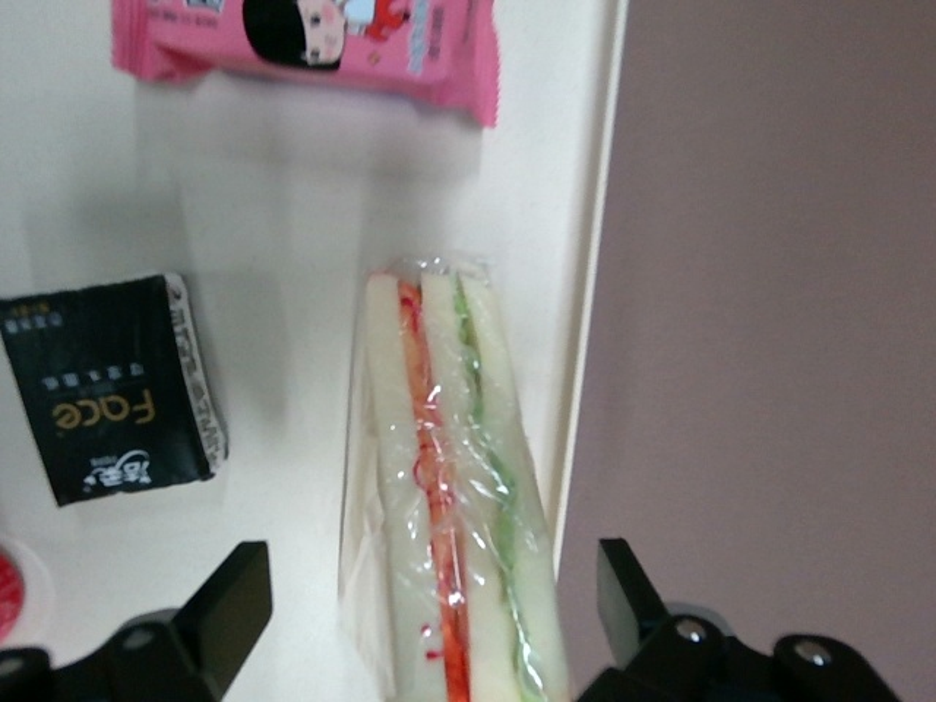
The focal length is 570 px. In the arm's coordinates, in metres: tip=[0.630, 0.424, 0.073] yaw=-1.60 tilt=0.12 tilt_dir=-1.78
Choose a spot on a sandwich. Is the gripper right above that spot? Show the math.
Sandwich: at (445, 512)
Where the gripper would land: (439, 543)
Error right in the image ≈ 0.003 m
Error up in the image ≈ 0.006 m
Image right, in the arm's axes = (cos(yaw), sin(yaw)) = (cos(-1.60), sin(-1.60)) = (-0.029, -1.000)
Image up, in the arm's axes = (-sin(yaw), cos(yaw)) = (1.000, -0.029)
Move = error right * image right + error up * image up = 0.003 * (-0.029, -1.000) + 0.006 * (1.000, -0.029) = (0.006, -0.003) m
Goal = tip + move = (0.630, 0.424) + (0.006, -0.003) = (0.636, 0.421) m
Distance to move = sqrt(0.006^2 + (-0.003)^2) = 0.007 m
Lined up (within 0.02 m)? 0.007 < 0.02, so yes
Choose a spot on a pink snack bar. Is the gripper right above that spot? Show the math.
Pink snack bar: at (313, 43)
Where the gripper would land: (439, 543)
Error right in the image ≈ -0.031 m
Error up in the image ≈ 0.142 m
Image right, in the arm's axes = (cos(yaw), sin(yaw)) = (cos(-1.60), sin(-1.60)) = (-0.029, -1.000)
Image up, in the arm's axes = (-sin(yaw), cos(yaw)) = (1.000, -0.029)
Move = error right * image right + error up * image up = -0.031 * (-0.029, -1.000) + 0.142 * (1.000, -0.029) = (0.143, 0.027) m
Goal = tip + move = (0.630, 0.424) + (0.143, 0.027) = (0.773, 0.451) m
Distance to move = sqrt(0.143^2 + 0.027^2) = 0.146 m
Lined up (within 0.02 m)? 0.146 >= 0.02, so no
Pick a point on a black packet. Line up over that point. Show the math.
Black packet: at (117, 386)
Where the gripper would land: (439, 543)
Error right in the image ≈ -0.101 m
Error up in the image ≈ 0.039 m
Image right, in the arm's axes = (cos(yaw), sin(yaw)) = (cos(-1.60), sin(-1.60)) = (-0.029, -1.000)
Image up, in the arm's axes = (-sin(yaw), cos(yaw)) = (1.000, -0.029)
Move = error right * image right + error up * image up = -0.101 * (-0.029, -1.000) + 0.039 * (1.000, -0.029) = (0.042, 0.100) m
Goal = tip + move = (0.630, 0.424) + (0.042, 0.100) = (0.672, 0.524) m
Distance to move = sqrt(0.042^2 + 0.100^2) = 0.108 m
Lined up already (within 0.02 m)? 0.108 >= 0.02, so no
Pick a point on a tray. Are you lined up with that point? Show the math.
Tray: at (307, 220)
Where the gripper would land: (439, 543)
Error right in the image ≈ -0.043 m
Error up in the image ≈ 0.094 m
Image right, in the arm's axes = (cos(yaw), sin(yaw)) = (cos(-1.60), sin(-1.60)) = (-0.029, -1.000)
Image up, in the arm's axes = (-sin(yaw), cos(yaw)) = (1.000, -0.029)
Move = error right * image right + error up * image up = -0.043 * (-0.029, -1.000) + 0.094 * (1.000, -0.029) = (0.095, 0.040) m
Goal = tip + move = (0.630, 0.424) + (0.095, 0.040) = (0.725, 0.464) m
Distance to move = sqrt(0.095^2 + 0.040^2) = 0.103 m
Lined up (within 0.02 m)? 0.103 >= 0.02, so no
